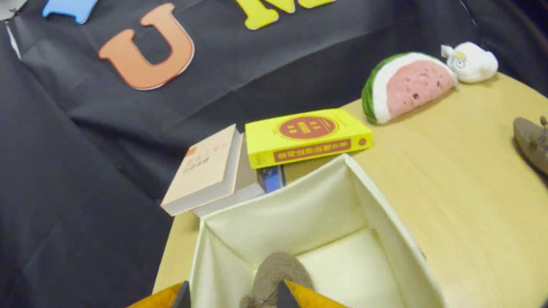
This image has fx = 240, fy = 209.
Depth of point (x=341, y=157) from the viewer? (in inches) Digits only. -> 9.6
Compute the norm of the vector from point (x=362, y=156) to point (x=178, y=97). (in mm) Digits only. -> 627
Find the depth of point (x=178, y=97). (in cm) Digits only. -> 75.8
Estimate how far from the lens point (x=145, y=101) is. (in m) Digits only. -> 0.748
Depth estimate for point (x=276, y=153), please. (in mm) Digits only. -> 468
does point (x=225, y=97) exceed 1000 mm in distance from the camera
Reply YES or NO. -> NO
